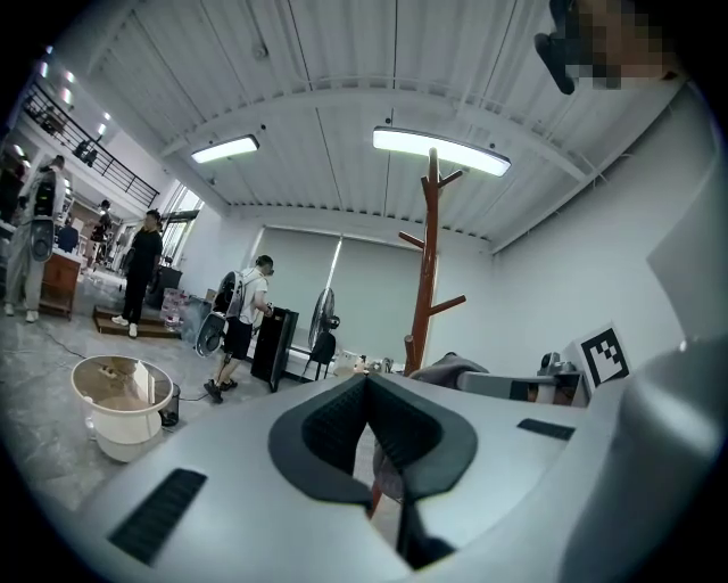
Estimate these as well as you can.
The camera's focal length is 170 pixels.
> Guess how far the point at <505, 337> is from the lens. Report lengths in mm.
Maybe 2083mm.
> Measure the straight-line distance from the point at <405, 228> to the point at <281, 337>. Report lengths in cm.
roughly 249.0cm
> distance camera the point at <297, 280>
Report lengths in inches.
Its depth is about 114.0in.
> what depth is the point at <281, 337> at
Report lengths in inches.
Somewhere near 75.9in.
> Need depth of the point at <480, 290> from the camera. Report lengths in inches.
Maybe 100.4in.
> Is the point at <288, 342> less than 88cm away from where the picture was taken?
No
